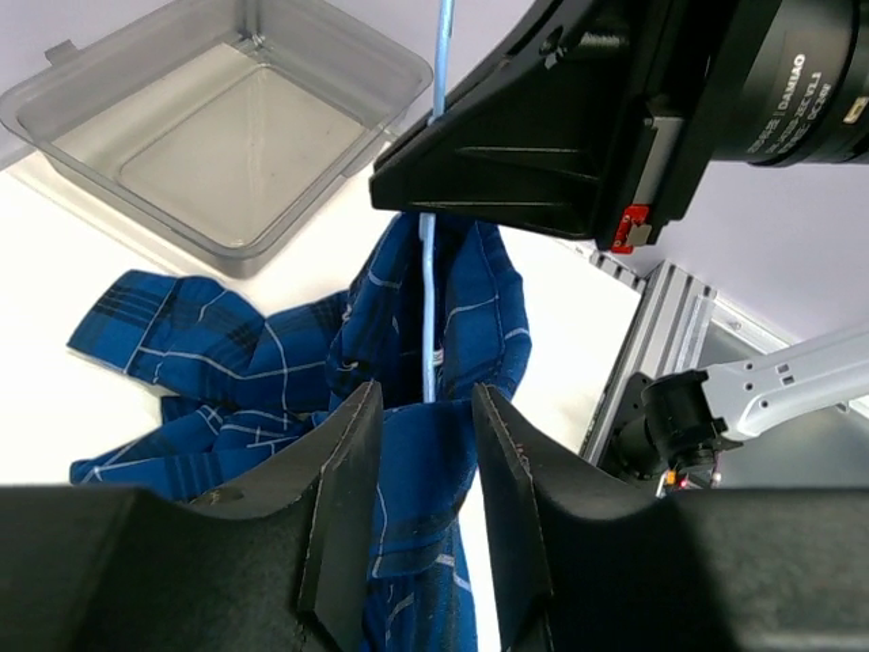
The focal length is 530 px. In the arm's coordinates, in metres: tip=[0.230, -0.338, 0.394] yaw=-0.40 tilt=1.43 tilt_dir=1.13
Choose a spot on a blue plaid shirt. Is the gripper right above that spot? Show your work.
Blue plaid shirt: at (254, 379)
Spot straight below the gripper: (410, 430)
Offset right in the picture ≈ -0.083 m
Offset up in the picture ≈ 0.154 m
Picture right, in the arm's axes = (cos(yaw), sin(yaw)) = (cos(-0.40), sin(-0.40)) = (0.921, -0.389)
Picture up, in the arm's axes = (-sin(yaw), cos(yaw)) = (0.389, 0.921)
Move = offset right × picture right + offset up × picture up = -0.083 × (0.921, -0.389) + 0.154 × (0.389, 0.921) = (-0.017, 0.174) m
Goal = tip + move = (0.230, -0.338) + (-0.017, 0.174) = (0.213, -0.164) m
Length of the move = √((-0.017)² + 0.174²) = 0.175 m
Lined up (within 0.02 m)? 0.175 ≥ 0.02, so no
